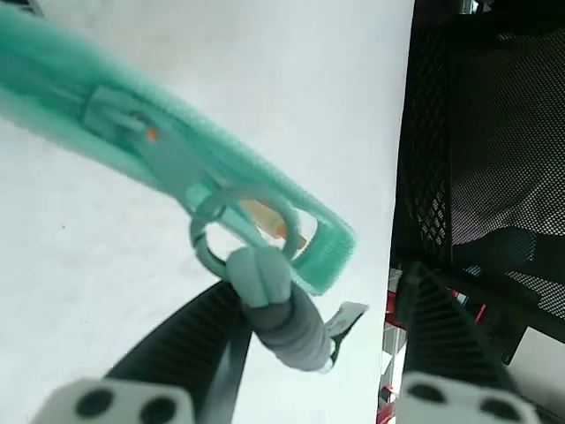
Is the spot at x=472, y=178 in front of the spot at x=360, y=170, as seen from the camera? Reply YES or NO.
NO

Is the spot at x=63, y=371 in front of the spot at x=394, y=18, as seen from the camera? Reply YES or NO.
YES

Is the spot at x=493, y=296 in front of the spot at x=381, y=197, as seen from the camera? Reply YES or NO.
NO

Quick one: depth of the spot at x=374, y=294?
Measured from the camera, the spot at x=374, y=294 is 20.3 inches away.

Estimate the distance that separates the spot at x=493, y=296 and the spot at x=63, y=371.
Straight-line distance, the spot at x=493, y=296 to the spot at x=63, y=371: 21.3 inches.

